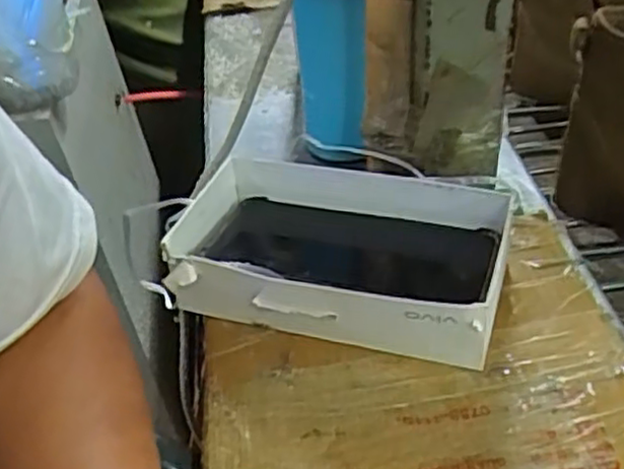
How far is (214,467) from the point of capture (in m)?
0.356

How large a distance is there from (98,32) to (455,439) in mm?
773

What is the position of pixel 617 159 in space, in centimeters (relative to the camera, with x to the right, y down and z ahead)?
(20.7, -5.1, 49.0)

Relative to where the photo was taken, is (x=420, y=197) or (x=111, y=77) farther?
(x=111, y=77)

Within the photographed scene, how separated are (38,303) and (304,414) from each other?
0.143 m

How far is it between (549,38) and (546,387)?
1.554ft

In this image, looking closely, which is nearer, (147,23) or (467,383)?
(467,383)

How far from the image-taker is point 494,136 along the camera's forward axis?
0.452 metres

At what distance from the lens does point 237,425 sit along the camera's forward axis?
373 millimetres

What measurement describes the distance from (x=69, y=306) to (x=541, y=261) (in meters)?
0.282

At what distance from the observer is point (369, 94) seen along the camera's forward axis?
471mm

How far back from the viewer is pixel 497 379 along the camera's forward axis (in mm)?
384

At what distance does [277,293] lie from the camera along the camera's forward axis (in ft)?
1.282

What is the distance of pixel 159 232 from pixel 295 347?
0.192m

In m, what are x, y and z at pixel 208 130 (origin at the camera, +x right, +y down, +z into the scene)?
(-0.085, -0.085, 0.607)

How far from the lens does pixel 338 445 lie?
0.360 m

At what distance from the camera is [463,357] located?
0.387 meters

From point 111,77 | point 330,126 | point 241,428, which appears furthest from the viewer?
point 111,77

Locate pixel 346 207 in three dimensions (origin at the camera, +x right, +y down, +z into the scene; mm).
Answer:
(22, -17, 471)

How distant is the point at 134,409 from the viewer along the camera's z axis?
0.310 m

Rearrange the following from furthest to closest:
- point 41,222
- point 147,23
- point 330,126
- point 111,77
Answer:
point 147,23 → point 111,77 → point 330,126 → point 41,222

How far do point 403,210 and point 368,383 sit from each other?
11.9 cm

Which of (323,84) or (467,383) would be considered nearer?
(467,383)
